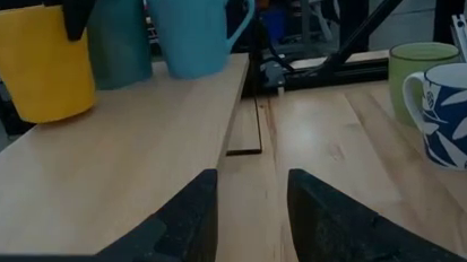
the move, not forward, that aims the claw at the orange mug at (36, 59)? In mm, please. Number only. Use signs: + is right and up.
(-167, +4)
How far in front of the tool tip does the orange mug at (36, 59) sit along the approach axis, ignoring sideways offset? In mm, please. Number only.
205
